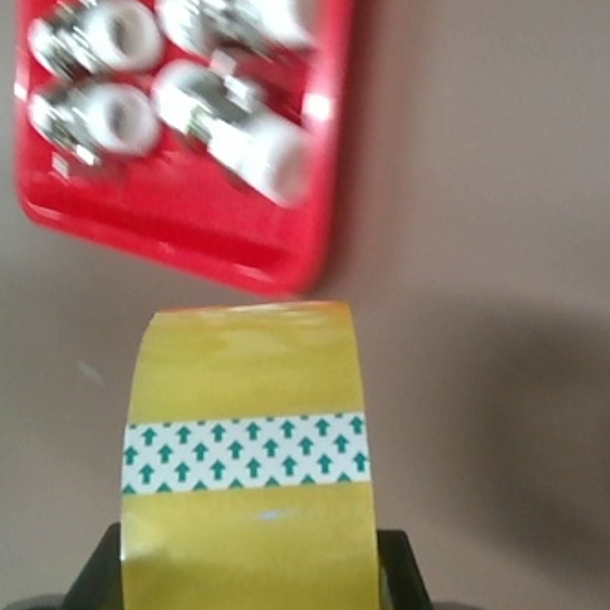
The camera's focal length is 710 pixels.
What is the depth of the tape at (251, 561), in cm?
14.0
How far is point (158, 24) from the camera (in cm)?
46.5
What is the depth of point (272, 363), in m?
0.15
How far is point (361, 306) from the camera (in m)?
0.38
